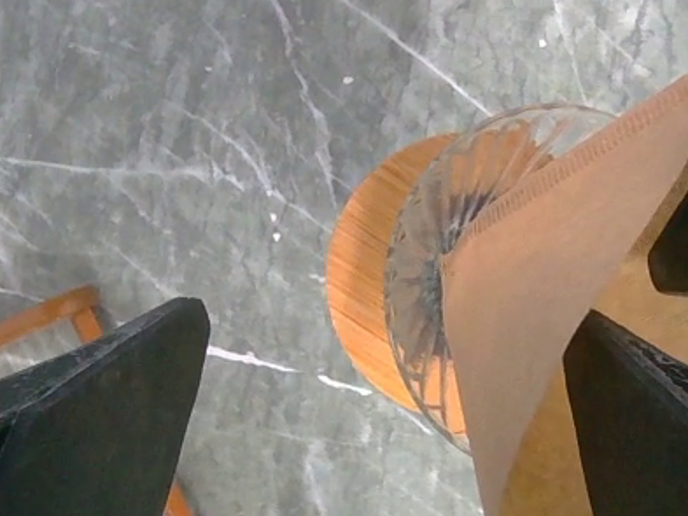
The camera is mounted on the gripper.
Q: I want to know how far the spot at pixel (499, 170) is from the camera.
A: 6.9 inches.
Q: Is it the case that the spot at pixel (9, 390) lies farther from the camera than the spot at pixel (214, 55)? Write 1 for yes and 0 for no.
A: 0
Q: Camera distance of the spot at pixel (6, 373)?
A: 15.4 inches.
